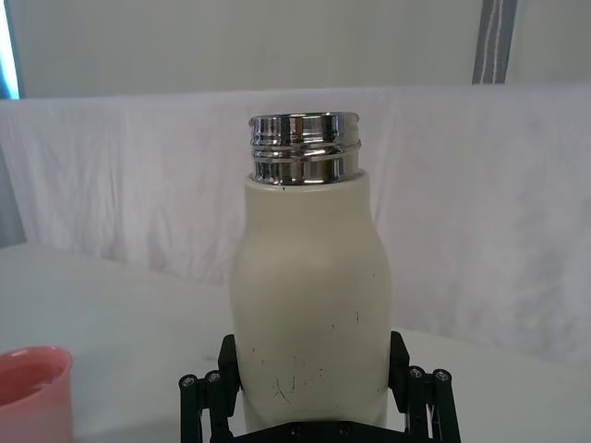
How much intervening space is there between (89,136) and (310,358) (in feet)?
2.553

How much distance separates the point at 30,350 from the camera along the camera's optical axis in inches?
10.58

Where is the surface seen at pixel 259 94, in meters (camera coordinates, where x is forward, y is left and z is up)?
(0.559, 0.065, 0.205)

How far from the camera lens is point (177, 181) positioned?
664 millimetres

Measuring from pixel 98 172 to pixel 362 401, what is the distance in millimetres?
771

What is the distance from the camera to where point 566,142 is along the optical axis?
16.06 inches

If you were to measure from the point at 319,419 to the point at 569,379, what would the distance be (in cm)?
38.4

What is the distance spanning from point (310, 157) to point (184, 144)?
574mm

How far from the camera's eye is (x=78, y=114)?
73.1 centimetres

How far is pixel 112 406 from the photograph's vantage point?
0.333m

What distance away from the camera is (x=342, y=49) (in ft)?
2.293

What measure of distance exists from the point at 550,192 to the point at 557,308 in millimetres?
147

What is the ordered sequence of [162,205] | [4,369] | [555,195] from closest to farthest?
[4,369] → [555,195] → [162,205]

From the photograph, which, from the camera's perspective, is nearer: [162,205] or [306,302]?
[306,302]

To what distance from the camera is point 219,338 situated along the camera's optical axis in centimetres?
44.9

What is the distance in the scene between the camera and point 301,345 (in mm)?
128

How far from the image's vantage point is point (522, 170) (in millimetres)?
432

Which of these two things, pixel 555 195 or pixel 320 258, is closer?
pixel 320 258

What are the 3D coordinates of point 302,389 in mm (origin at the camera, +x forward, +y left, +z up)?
(134, -1, -60)

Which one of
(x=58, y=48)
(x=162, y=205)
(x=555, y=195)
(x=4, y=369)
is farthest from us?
(x=58, y=48)

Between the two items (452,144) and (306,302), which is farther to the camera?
(452,144)

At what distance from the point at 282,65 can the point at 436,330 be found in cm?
58.6

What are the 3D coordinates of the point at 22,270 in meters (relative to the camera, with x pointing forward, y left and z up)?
(0.675, 0.522, -0.082)
